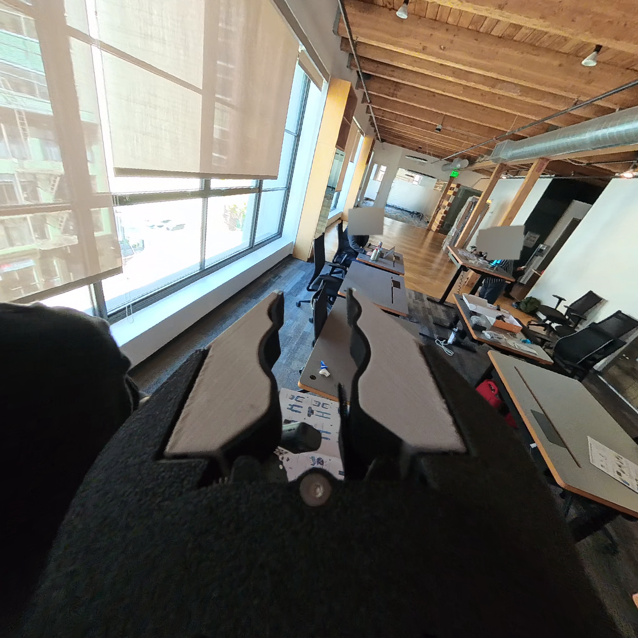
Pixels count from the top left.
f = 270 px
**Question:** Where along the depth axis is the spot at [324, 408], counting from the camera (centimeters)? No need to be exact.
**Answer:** 88

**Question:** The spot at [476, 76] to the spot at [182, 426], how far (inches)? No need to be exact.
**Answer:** 210

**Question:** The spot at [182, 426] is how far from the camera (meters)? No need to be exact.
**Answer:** 0.07

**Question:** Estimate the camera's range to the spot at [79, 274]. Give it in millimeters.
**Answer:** 1488

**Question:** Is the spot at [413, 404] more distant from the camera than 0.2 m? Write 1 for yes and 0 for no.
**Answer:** 0

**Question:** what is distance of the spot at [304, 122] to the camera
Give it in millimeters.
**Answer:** 4189

